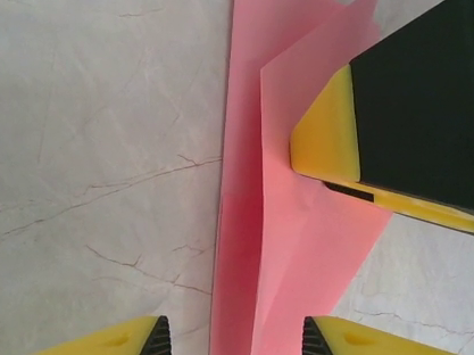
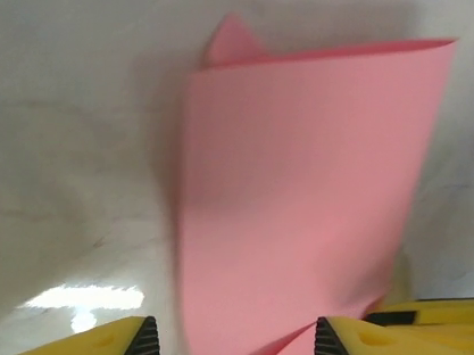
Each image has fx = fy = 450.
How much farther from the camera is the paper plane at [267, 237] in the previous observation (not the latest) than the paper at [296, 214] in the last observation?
3.0 cm

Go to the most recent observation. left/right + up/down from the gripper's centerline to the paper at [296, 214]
1.9 cm to the right / 0.1 cm up

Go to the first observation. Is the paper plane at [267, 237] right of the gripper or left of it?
Right

